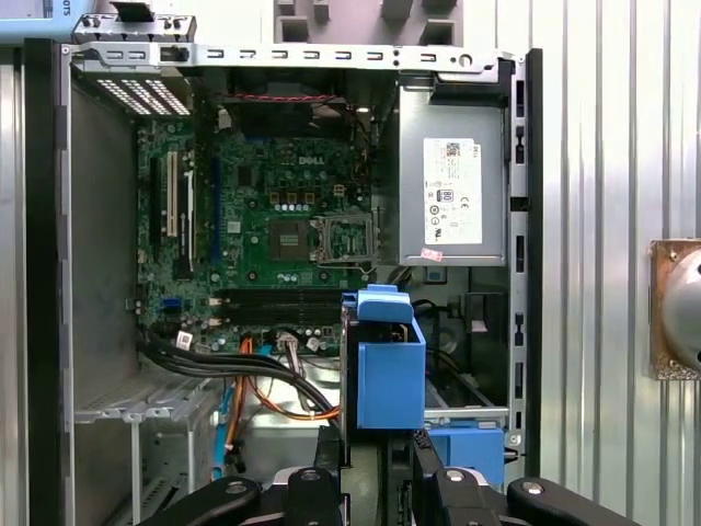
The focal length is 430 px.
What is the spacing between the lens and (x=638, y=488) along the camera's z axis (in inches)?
19.32

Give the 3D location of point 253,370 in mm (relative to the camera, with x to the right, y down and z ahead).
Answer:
(-87, 92, 389)

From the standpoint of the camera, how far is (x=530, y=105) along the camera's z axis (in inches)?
12.06

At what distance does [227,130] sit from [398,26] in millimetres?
217

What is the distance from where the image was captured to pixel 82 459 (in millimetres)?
331

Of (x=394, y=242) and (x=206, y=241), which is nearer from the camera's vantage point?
(x=394, y=242)

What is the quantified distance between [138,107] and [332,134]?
19.3cm

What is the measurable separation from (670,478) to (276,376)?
0.468 metres

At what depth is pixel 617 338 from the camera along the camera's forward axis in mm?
487

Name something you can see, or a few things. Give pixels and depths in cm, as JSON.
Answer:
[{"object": "lone blue bracket", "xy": [466, 449], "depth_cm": 30.8}, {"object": "blue carrier", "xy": [389, 367], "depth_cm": 12.8}]

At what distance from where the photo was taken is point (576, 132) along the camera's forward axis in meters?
0.483

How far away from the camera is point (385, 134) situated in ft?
1.276

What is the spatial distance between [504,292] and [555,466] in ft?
0.945

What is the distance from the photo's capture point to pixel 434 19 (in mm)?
470

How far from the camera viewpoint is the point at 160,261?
447mm

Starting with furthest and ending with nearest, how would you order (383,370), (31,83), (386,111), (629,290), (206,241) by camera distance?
(629,290) > (206,241) > (386,111) > (31,83) > (383,370)

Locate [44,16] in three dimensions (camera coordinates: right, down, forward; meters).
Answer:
(-0.307, -0.251, 0.430)

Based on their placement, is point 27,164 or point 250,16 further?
point 250,16
